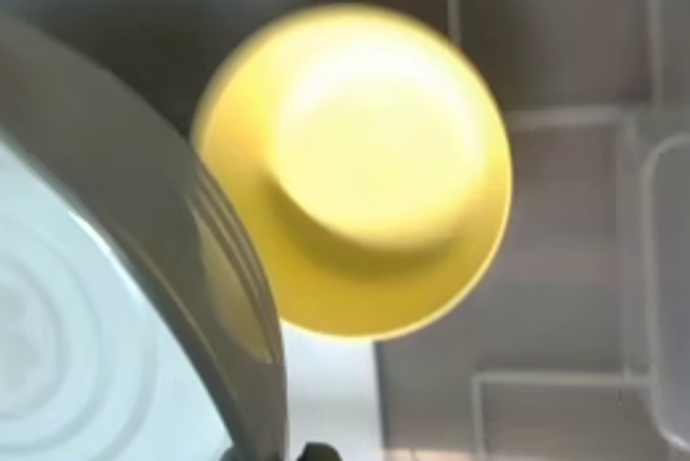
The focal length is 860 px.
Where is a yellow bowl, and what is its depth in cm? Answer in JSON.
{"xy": [346, 130], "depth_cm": 34.0}
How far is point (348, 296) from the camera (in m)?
0.332
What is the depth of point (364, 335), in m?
0.312
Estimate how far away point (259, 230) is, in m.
0.342
